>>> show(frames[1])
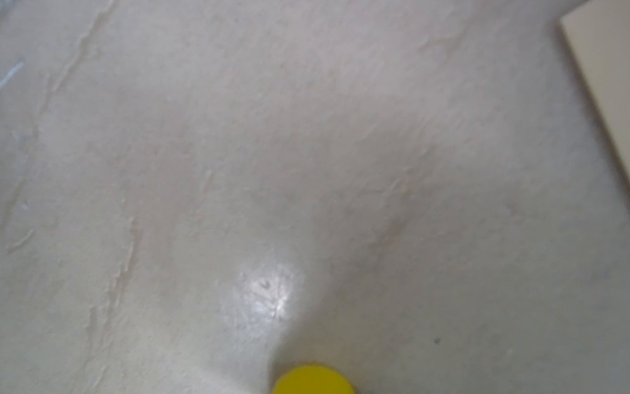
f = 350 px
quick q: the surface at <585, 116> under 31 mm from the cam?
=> No
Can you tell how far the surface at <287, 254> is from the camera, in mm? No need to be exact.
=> 93 mm
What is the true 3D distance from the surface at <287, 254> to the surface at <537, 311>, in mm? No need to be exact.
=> 62 mm
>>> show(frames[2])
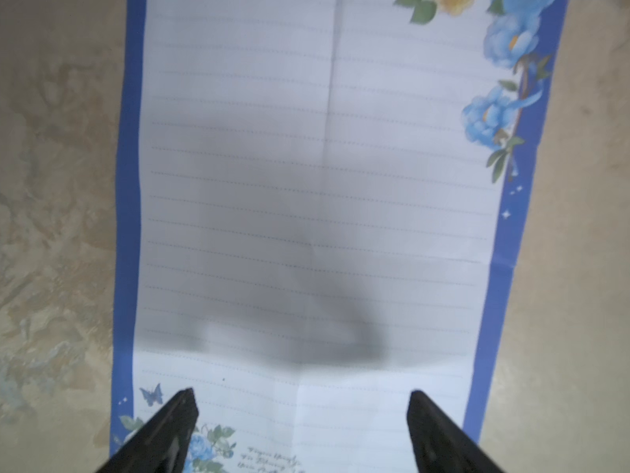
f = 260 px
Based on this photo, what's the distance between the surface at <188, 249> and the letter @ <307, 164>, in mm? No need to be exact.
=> 62 mm
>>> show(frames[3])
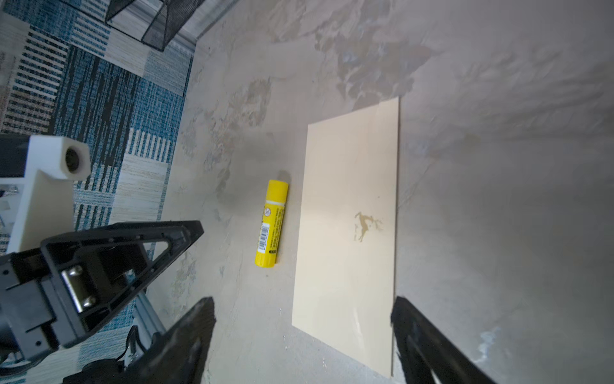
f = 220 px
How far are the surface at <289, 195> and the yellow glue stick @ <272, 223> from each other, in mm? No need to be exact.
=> 39 mm
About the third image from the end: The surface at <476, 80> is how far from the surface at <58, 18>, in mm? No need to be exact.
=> 104 mm
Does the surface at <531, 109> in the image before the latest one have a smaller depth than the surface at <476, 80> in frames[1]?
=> No
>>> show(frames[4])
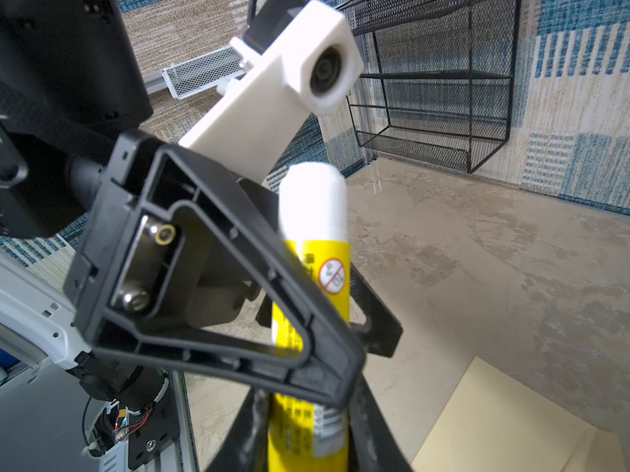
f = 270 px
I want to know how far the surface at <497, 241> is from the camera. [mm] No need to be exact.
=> 471 mm
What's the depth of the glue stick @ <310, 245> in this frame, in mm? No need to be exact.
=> 81 mm
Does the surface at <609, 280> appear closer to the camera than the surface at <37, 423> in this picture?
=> Yes
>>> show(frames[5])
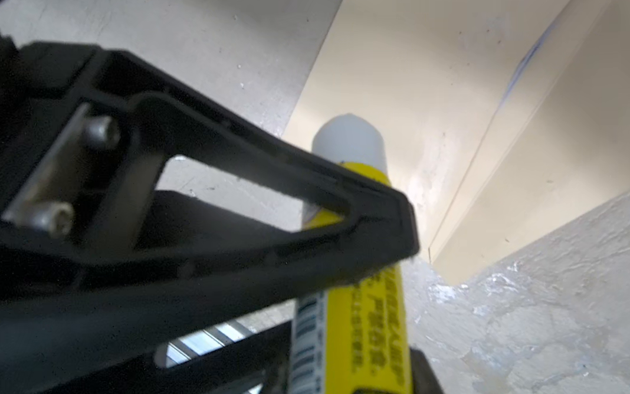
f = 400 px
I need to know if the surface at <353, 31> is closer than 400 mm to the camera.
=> Yes
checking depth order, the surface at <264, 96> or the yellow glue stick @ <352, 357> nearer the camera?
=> The yellow glue stick @ <352, 357>
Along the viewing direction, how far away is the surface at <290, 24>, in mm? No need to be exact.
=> 214 mm
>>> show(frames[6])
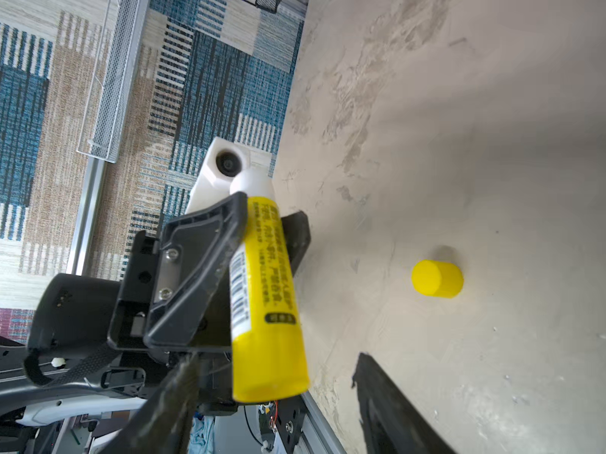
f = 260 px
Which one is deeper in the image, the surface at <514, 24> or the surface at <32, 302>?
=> The surface at <32, 302>
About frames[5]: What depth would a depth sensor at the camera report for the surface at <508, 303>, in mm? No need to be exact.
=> 216 mm
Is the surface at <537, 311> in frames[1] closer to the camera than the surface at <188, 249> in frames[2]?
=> Yes
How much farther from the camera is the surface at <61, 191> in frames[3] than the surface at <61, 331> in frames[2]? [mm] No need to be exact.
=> 56 mm
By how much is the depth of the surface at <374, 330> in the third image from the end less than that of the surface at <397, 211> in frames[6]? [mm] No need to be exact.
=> 149 mm
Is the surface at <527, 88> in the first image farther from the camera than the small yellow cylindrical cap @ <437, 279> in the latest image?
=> No
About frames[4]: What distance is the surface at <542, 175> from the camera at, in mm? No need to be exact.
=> 530 mm
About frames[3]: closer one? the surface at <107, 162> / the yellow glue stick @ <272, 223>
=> The yellow glue stick @ <272, 223>
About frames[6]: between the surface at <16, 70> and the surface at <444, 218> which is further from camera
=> The surface at <16, 70>
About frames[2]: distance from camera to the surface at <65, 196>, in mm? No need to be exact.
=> 109 mm
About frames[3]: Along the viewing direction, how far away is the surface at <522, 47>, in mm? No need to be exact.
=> 147 mm
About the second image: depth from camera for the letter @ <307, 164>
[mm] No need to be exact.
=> 108 mm
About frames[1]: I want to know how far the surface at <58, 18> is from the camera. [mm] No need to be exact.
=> 95 mm
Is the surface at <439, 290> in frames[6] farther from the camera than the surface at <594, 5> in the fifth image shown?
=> Yes
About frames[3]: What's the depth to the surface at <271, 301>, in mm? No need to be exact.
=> 269 mm
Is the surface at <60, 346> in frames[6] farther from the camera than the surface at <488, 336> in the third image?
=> Yes
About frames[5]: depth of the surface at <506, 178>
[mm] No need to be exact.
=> 195 mm
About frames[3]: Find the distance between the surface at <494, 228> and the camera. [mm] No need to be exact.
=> 142 mm
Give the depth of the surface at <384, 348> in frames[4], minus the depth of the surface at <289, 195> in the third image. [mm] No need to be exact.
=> -154 mm
